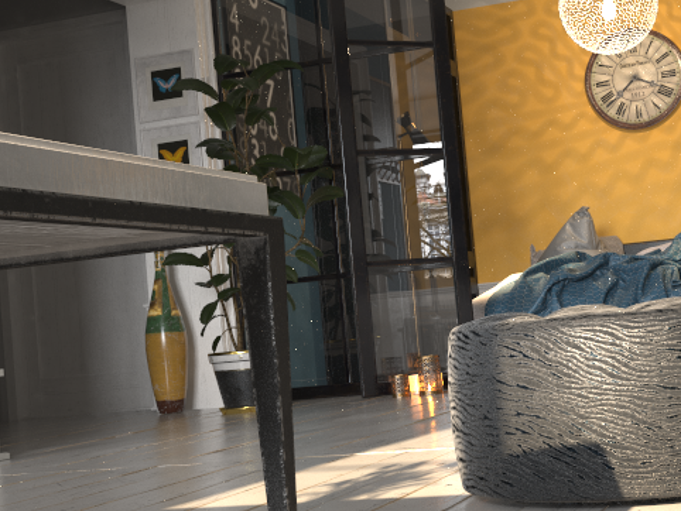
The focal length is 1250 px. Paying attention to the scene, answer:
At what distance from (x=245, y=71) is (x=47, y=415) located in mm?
2553

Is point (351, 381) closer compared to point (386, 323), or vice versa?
point (386, 323)

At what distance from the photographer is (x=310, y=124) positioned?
22.1ft

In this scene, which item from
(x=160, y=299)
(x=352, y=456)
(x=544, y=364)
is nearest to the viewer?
(x=544, y=364)

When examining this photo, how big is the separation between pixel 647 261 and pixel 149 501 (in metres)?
4.19

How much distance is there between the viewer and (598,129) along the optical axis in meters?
8.77

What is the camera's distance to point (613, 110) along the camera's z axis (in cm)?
869

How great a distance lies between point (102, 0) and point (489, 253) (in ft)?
10.9

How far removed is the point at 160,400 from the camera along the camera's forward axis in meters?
6.57

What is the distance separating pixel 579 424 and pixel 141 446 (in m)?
2.73

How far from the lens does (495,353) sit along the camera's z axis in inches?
87.4

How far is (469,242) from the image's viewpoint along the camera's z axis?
9021 millimetres

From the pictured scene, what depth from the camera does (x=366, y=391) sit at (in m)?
6.09

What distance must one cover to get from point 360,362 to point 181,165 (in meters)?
5.02

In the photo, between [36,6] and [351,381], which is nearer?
[351,381]

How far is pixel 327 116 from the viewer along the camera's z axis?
6697 millimetres

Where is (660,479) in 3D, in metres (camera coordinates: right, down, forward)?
(0.54, 0.38, 2.06)

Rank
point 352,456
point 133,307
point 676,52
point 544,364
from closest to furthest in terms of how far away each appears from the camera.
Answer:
point 544,364 → point 352,456 → point 133,307 → point 676,52

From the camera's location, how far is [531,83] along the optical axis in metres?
8.98

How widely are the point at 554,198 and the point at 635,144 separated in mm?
694

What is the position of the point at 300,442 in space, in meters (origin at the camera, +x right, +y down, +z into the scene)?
(-0.13, 0.61, 4.09)

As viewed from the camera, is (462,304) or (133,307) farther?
(133,307)

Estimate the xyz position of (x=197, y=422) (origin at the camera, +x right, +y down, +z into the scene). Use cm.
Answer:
(-63, 74, 565)
